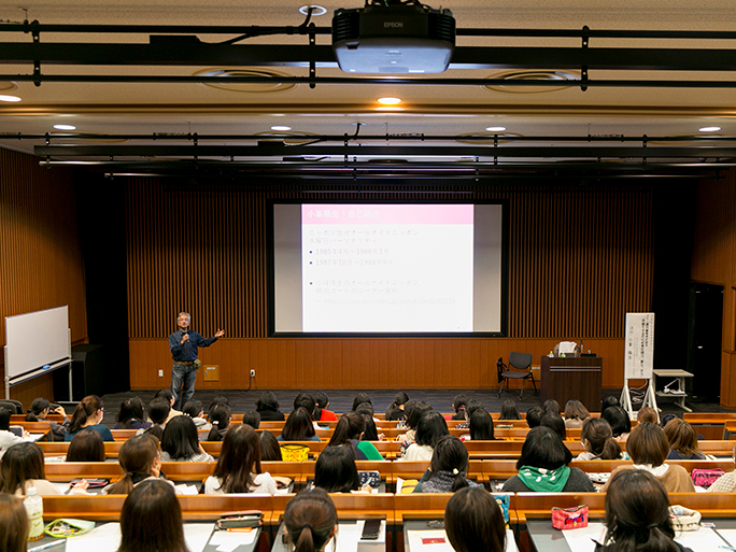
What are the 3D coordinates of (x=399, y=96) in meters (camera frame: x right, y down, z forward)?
(0.31, -1.76, 5.99)

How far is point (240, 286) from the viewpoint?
12.0m

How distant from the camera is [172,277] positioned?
12.0 meters

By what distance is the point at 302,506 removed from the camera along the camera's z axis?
2428 millimetres

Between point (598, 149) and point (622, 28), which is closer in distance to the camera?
point (622, 28)

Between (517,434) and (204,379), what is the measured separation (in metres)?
7.54

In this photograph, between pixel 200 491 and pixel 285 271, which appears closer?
pixel 200 491

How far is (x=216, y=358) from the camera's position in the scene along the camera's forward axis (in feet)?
39.4

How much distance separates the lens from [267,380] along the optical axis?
1201 centimetres

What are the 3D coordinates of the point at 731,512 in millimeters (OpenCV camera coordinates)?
(2139, 1395, 3542)

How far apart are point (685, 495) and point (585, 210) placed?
893 cm

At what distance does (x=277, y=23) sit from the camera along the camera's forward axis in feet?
13.8

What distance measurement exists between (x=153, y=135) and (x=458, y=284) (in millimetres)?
6193

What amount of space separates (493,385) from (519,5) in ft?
29.8

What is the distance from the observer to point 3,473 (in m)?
3.33

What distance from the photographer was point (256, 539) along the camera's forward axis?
3.28 meters

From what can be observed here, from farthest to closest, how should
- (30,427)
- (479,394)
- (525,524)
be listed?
(479,394) → (30,427) → (525,524)

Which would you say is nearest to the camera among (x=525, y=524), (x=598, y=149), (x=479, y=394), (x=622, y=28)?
(x=525, y=524)

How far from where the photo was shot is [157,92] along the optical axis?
5907 mm

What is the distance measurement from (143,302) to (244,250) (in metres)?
2.23

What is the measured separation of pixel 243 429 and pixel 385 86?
339 centimetres

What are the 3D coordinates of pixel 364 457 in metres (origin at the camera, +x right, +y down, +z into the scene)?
(-0.03, 1.44, 4.83)

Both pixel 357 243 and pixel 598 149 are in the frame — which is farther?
pixel 357 243
